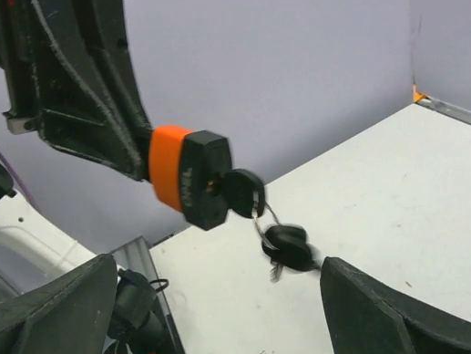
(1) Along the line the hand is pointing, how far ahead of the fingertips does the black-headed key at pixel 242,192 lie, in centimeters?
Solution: The black-headed key at pixel 242,192: 4.0 centimeters.
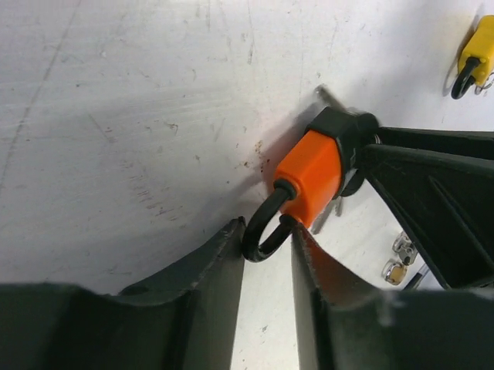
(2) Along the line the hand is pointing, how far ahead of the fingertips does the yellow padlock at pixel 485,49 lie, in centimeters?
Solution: The yellow padlock at pixel 485,49: 17.6 centimeters.
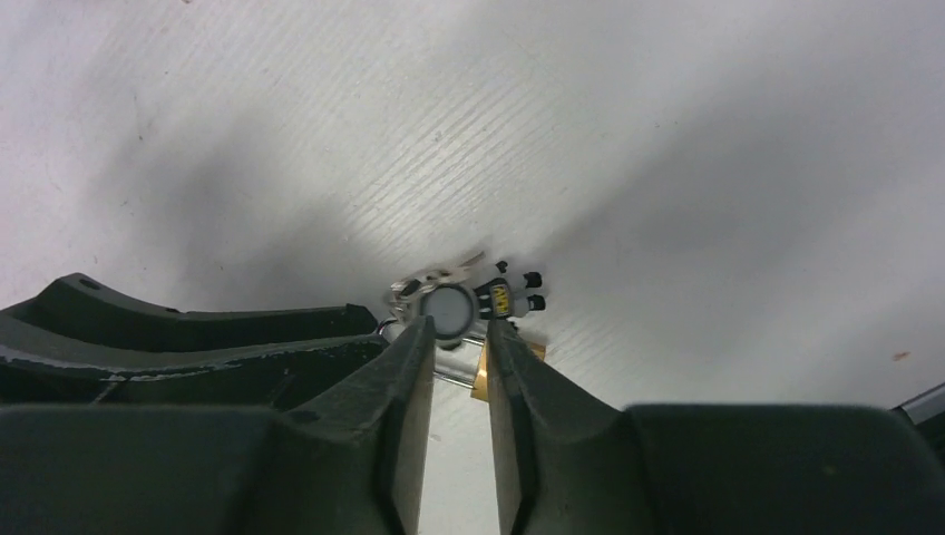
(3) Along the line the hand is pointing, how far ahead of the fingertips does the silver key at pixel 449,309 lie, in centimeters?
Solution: The silver key at pixel 449,309: 3.6 centimeters.
